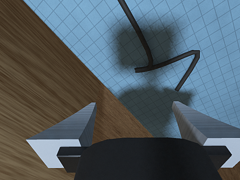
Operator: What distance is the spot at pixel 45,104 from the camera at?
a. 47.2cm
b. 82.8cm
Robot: a
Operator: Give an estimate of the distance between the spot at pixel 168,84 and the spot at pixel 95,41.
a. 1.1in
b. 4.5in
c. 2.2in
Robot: b
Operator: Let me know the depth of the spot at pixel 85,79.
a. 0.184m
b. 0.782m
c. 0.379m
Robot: b
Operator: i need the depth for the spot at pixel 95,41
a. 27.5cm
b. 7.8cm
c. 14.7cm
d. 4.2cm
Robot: c
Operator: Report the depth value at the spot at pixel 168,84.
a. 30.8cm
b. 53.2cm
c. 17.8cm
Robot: c
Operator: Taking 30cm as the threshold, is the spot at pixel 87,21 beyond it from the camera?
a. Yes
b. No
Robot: b
